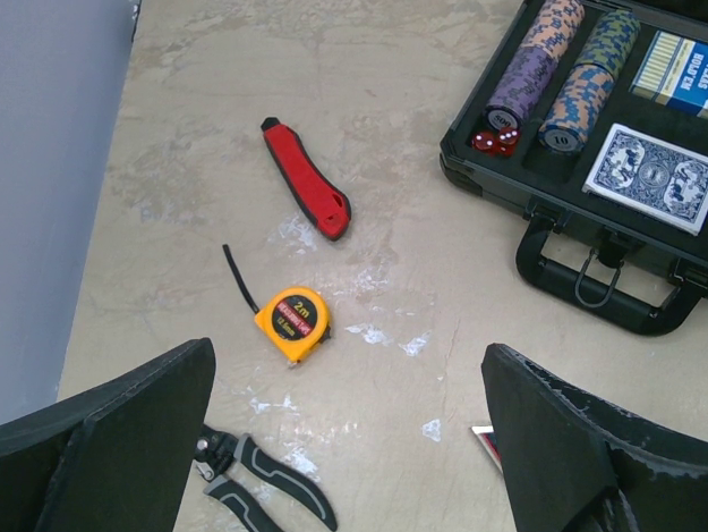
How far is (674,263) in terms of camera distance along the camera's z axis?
36.5 centimetres

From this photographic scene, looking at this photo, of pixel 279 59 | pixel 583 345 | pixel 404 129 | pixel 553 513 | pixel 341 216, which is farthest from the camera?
pixel 279 59

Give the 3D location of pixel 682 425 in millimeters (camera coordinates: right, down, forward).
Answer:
(257, 125, 368)

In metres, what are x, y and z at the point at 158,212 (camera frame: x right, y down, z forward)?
(-0.197, -0.053, 0.500)

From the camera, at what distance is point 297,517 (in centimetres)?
38.5

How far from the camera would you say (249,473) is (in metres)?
0.401

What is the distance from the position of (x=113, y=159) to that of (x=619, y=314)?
0.516 m

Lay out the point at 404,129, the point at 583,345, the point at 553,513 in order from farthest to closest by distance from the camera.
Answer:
the point at 404,129
the point at 583,345
the point at 553,513

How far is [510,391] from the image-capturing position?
0.383ft

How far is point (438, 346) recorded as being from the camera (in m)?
0.415

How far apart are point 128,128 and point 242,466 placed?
377 millimetres

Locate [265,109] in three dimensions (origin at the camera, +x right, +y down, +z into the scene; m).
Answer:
(-0.093, -0.166, 0.524)

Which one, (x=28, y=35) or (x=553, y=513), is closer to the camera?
(x=553, y=513)

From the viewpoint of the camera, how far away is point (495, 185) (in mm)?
414

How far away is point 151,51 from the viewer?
0.576m

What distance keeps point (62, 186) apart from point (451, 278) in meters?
0.394

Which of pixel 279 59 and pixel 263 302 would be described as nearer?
pixel 263 302

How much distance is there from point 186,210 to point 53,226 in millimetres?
126

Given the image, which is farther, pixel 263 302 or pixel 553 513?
pixel 263 302

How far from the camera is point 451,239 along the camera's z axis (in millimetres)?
445

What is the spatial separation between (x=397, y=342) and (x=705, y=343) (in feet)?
0.827

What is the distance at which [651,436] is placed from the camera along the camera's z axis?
7.6cm

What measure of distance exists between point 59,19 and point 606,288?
0.584 metres
